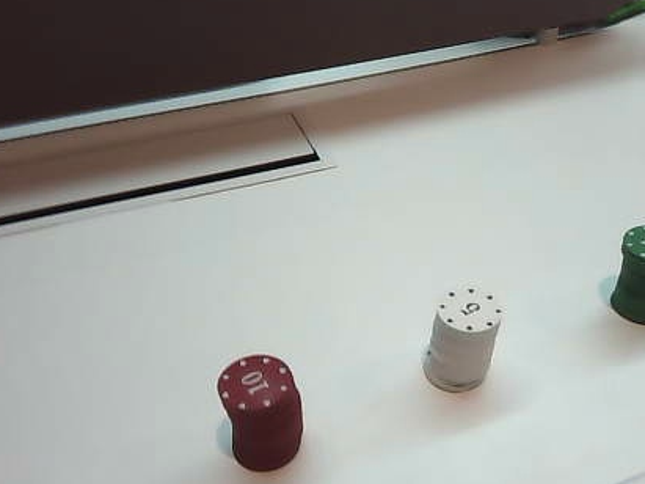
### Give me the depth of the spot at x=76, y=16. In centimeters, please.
62.9

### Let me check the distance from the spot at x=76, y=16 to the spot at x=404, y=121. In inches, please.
11.6

